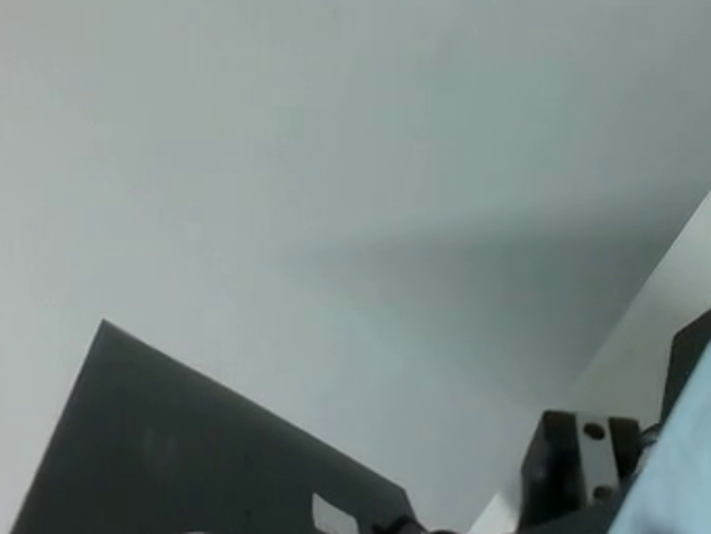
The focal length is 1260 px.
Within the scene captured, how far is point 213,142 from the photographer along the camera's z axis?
1.15 metres

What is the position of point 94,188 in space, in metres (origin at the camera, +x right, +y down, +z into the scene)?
(-0.231, -0.070, 1.151)

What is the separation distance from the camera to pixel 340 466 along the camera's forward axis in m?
1.01

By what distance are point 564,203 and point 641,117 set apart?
11.0cm

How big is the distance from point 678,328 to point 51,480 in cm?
55.2

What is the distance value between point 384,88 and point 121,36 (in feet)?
0.77

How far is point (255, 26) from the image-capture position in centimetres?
112.7

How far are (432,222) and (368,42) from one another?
0.18 metres

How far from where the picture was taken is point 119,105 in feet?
3.72

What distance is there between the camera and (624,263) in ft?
4.05

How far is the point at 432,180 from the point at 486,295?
12.8 cm

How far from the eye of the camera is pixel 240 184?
1.17 m

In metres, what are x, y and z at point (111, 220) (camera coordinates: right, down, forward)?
(-0.219, -0.042, 1.161)

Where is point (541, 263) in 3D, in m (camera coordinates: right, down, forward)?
(0.181, -0.003, 1.222)

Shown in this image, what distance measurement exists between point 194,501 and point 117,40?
47.1cm

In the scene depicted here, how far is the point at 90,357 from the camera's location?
977mm

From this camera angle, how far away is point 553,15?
115.9 cm

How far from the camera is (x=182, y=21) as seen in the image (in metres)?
1.12
